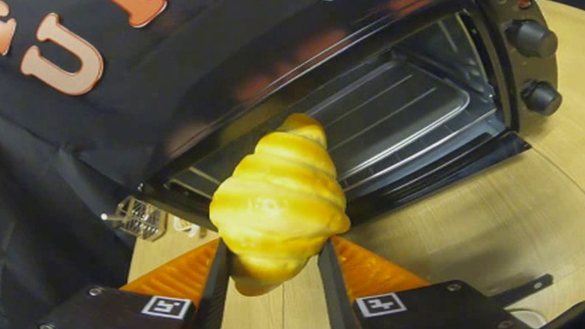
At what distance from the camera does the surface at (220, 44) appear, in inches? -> That's 28.5 in.
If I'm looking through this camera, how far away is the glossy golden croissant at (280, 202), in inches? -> That's 4.9 in.
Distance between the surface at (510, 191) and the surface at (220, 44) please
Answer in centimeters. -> approx 79.4 cm
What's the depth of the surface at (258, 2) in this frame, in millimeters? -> It's roughly 638 mm from the lens.
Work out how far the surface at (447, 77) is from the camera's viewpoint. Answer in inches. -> Its depth is about 8.1 in.
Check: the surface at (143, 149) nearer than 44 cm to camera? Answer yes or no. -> No.
